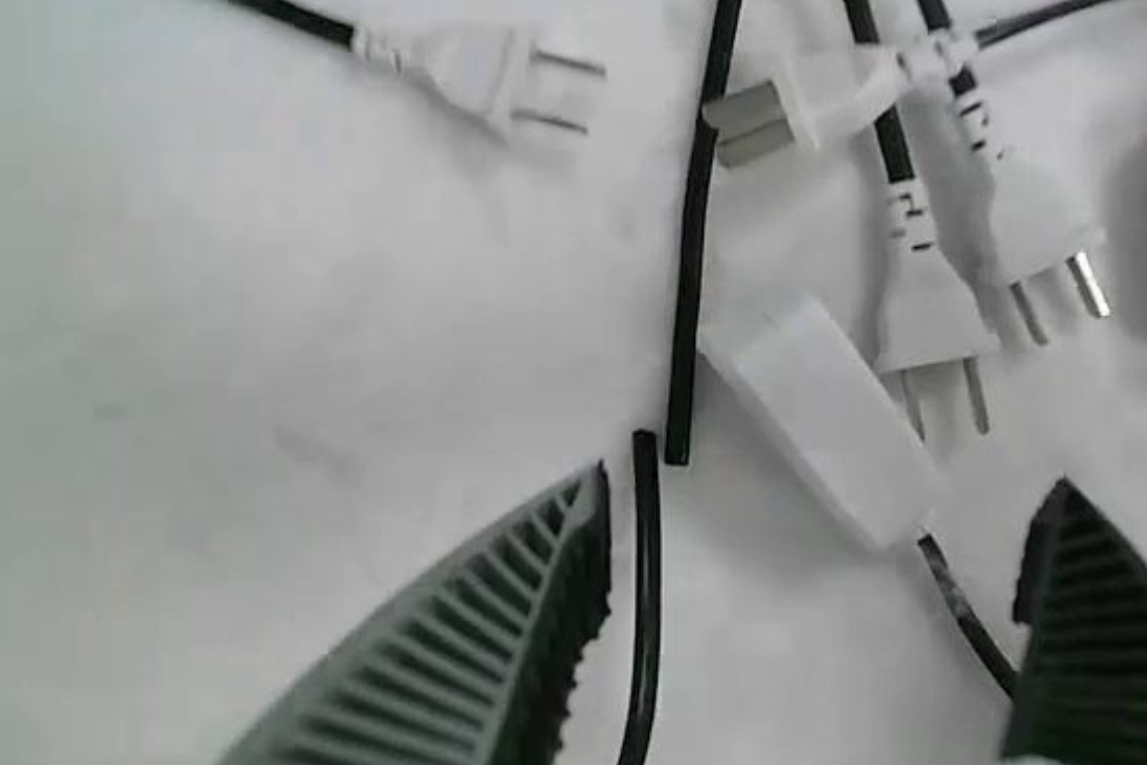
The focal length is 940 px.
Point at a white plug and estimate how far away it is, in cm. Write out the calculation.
Pixel: (928, 318)
Edge pixels: (880, 306), (978, 310)
Size in pixels = √((978 - 880)² + (310 - 306)²) = 98 px
True size ≈ 2.0 cm
Depth = focal length · true size / size in pixels = 940 · 2.0 / 98 = 19.2 cm
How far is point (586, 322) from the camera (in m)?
0.20
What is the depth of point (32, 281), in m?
0.21
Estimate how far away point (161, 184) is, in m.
0.21
